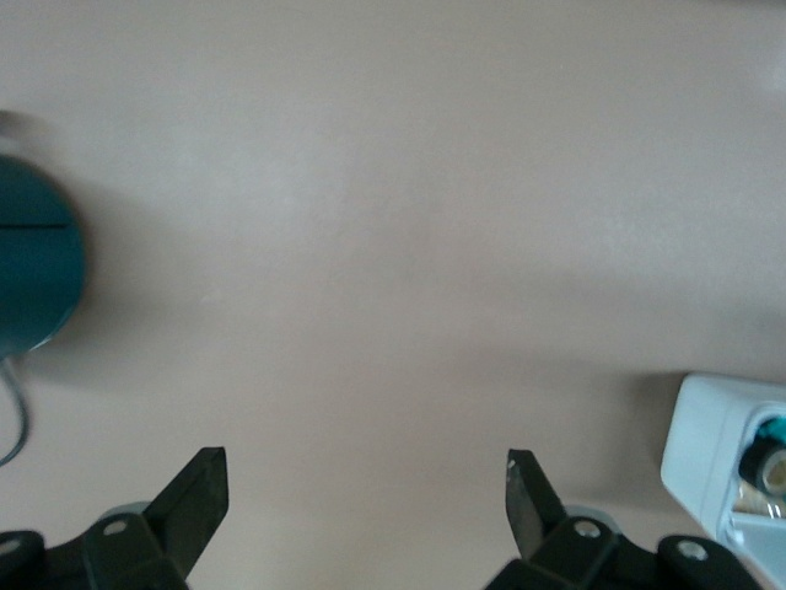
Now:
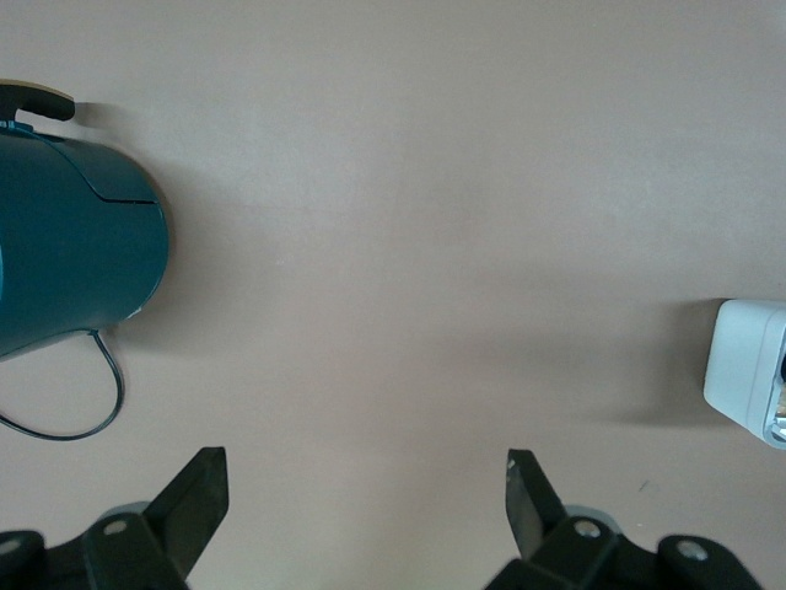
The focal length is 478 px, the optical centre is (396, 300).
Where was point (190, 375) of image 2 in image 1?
[103, 412]
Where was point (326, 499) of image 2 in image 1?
[243, 557]
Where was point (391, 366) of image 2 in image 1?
[321, 418]
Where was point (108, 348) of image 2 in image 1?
[15, 378]
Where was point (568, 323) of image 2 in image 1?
[516, 386]
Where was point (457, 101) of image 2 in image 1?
[408, 137]
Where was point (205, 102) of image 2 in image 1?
[134, 119]
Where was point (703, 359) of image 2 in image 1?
[662, 434]
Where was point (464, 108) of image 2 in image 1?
[416, 145]
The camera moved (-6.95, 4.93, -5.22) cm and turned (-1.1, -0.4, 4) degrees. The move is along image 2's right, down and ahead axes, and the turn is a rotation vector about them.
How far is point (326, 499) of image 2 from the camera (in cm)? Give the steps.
Same point in image 1: (243, 557)
Lens distortion: small
Without the rotation = (243, 557) rotated by (1.1, 0.4, -4) degrees = (266, 555)
Shift in x = 266 - 326 = -60 px
Pixels from centre = 266 - 396 = -130 px
Depth = (focal length × move right - pixels from centre × move ahead) / shift = (478 × (-6.95) - (-130) × (-5.22)) / (-60) = (-3322.1 - 678.6) / (-60) = -4000.7 / (-60) = 66.7 cm
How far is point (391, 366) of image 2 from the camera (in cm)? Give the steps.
Same point in image 1: (321, 418)
Lens distortion: small
Without the rotation = (321, 418) rotated by (1.1, 0.4, -4) degrees = (333, 413)
Shift in x = 333 - 391 = -58 px
Pixels from centre = 333 - 396 = -63 px
Depth = (focal length × move right - pixels from centre × move ahead) / shift = (478 × (-6.95) - (-63) × (-5.22)) / (-58) = (-3322.1 - 328.86) / (-58) = -3650.96 / (-58) = 62.9 cm
